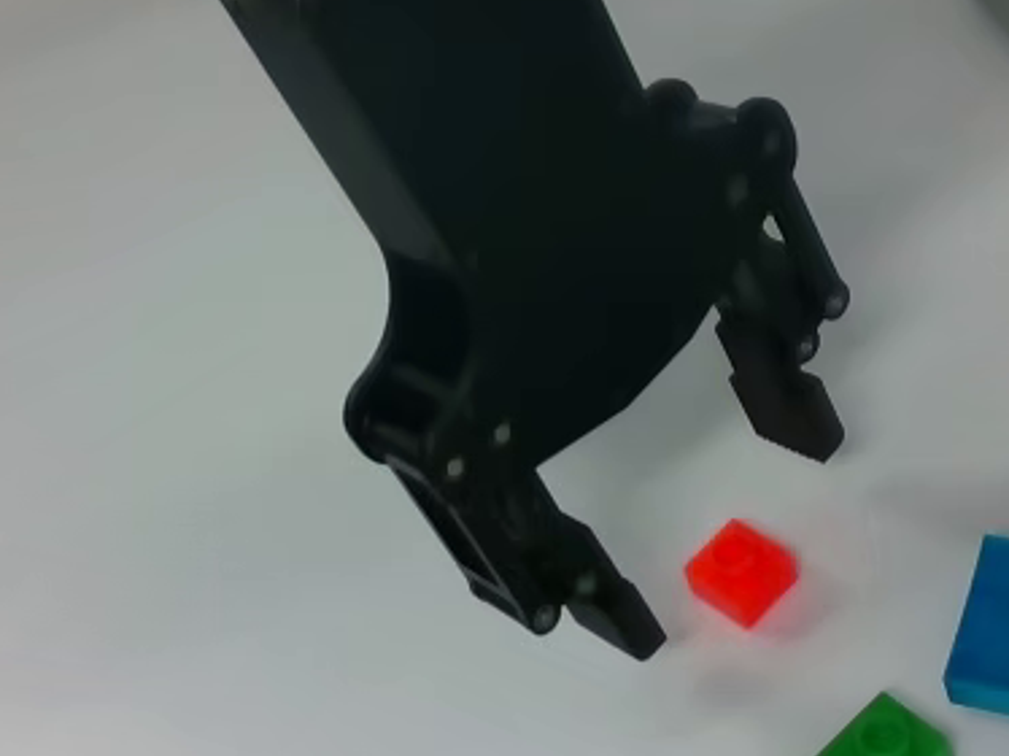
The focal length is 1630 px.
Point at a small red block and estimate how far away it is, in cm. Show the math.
Location: (745, 571)
Edges: (701, 545), (782, 599)
Size in pixels = sqrt((782 - 701)^2 + (599 - 545)^2) = 97 px
Actual size ≈ 1.9 cm
Distance from the camera = focal length * actual size / size in pixels = 1630 * 1.9 / 97 = 31.9 cm
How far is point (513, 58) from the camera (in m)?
0.231
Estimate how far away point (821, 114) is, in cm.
39.8
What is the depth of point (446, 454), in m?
0.259
